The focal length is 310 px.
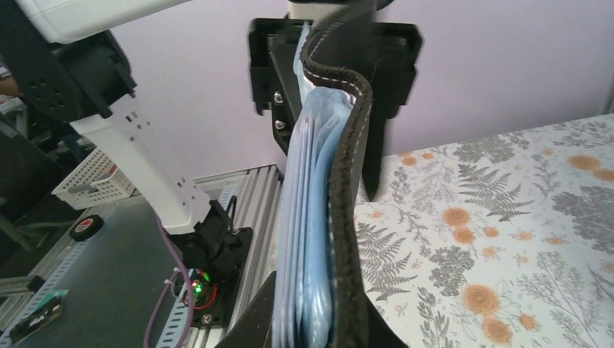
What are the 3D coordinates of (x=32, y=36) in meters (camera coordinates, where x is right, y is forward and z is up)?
(-0.241, 0.269, 0.122)

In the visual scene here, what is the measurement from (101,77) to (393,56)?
0.309 metres

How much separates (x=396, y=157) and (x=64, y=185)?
2.993ft

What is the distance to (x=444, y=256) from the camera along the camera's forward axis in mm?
465

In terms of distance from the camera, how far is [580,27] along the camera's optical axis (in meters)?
0.538

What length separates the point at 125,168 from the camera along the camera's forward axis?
1.249 ft

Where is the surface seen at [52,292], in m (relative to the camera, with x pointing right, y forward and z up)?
(-0.542, 0.651, -0.245)

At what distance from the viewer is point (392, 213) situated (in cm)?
55.8

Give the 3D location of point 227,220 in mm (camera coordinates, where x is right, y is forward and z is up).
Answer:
(-132, 509, -72)

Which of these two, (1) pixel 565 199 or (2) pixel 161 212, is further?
(1) pixel 565 199

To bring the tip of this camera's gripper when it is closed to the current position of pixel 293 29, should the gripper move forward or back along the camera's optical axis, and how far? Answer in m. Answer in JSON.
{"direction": "forward", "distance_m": 0.074}

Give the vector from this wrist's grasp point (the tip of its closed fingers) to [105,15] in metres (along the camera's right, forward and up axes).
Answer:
(-0.174, 0.166, 0.171)

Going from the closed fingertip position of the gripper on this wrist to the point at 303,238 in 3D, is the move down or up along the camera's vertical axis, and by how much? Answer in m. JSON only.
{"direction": "up", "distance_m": 0.023}

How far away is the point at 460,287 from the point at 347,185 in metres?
0.439

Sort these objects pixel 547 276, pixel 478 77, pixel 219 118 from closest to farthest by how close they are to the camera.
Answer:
1. pixel 547 276
2. pixel 478 77
3. pixel 219 118

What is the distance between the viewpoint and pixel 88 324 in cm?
55.8

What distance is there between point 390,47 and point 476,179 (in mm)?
485

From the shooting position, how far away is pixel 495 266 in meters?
0.429

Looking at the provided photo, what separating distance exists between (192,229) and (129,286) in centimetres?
28.2

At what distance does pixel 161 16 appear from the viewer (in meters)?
0.588

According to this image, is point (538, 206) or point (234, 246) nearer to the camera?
point (538, 206)

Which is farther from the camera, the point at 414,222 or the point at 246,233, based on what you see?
the point at 246,233

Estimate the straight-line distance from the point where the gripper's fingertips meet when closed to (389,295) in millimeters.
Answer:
389

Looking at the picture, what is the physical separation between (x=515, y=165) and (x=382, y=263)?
31.2 cm

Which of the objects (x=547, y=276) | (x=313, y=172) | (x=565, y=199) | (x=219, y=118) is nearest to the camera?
(x=313, y=172)

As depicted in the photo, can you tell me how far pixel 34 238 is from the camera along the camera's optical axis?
5.376 feet

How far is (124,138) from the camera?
1.147ft
